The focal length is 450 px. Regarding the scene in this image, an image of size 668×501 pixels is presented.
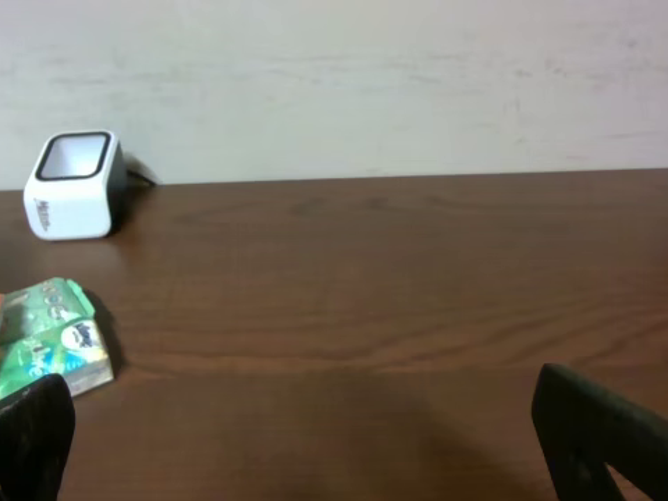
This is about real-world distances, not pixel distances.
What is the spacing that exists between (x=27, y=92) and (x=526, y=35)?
602 mm

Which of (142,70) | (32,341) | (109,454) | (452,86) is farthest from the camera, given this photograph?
(452,86)

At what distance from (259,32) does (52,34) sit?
0.240 meters

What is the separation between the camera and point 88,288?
397mm

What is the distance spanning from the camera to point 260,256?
443 millimetres

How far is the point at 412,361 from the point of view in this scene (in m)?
0.327

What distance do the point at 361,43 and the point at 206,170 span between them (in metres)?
0.250

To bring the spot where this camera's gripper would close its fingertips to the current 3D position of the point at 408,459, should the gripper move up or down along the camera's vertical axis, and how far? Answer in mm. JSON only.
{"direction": "down", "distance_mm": 85}

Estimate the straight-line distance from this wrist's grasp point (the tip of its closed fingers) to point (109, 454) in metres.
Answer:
0.223

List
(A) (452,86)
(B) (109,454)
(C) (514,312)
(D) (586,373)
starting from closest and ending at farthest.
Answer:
(B) (109,454) < (D) (586,373) < (C) (514,312) < (A) (452,86)

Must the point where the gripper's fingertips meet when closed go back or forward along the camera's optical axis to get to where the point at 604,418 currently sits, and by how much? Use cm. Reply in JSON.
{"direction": "back", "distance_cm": 1.7}

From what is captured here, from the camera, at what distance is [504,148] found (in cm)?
61.0

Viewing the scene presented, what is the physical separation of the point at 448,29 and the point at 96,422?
20.71 inches

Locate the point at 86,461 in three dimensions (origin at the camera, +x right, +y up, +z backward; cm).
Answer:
(-14.6, -12.4, -25.3)

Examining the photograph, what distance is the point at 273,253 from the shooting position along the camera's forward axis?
17.64 inches

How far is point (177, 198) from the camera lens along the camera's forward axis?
561mm

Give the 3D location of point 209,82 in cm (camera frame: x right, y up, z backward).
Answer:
(-15.1, 20.3, -53.4)

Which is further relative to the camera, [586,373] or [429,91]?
[429,91]

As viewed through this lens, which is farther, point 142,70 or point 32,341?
point 142,70

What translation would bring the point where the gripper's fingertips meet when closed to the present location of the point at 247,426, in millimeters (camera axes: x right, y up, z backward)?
(-46, -75, -182)

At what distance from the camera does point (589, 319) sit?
1.205 ft

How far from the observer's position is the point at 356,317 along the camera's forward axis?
1.205 feet

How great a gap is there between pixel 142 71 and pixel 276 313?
1.165 feet

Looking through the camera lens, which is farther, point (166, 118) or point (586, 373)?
point (166, 118)

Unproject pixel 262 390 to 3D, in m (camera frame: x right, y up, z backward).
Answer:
(-0.049, -0.094, -0.302)

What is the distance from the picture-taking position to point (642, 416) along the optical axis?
7.3 cm

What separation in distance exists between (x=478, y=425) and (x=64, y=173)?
1.502 feet
